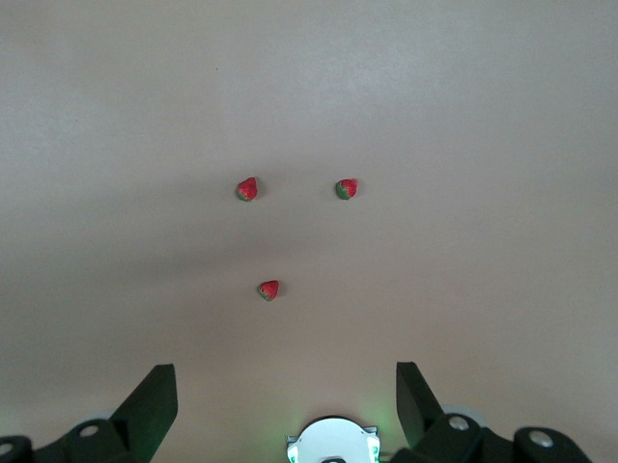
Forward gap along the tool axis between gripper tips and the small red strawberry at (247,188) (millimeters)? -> 435mm.
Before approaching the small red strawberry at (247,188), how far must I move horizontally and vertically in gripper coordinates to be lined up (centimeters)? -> 8.5cm left, 8.0cm up.
